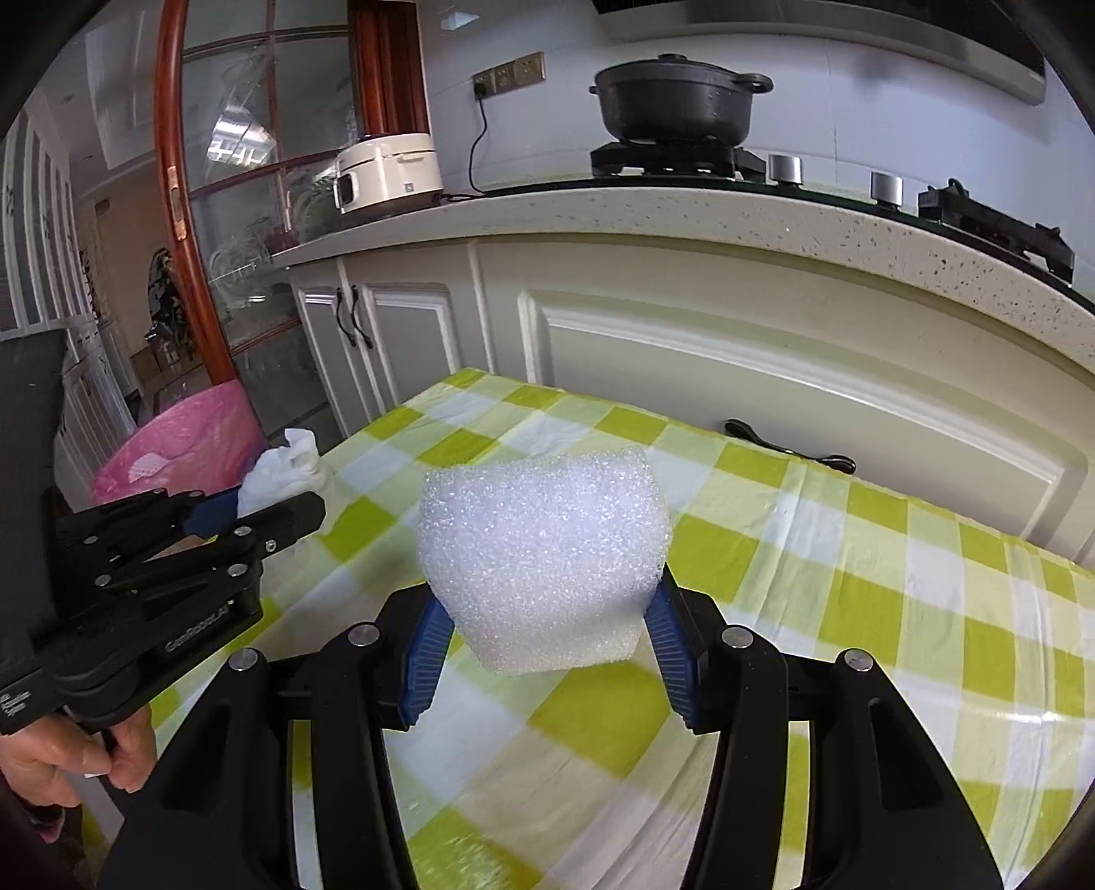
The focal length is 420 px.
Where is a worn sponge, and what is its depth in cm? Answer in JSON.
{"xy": [541, 557], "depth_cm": 8.9}
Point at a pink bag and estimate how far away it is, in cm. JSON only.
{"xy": [207, 440], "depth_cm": 29.9}
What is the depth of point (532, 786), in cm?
14.6
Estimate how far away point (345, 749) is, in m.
0.046
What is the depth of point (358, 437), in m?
0.408
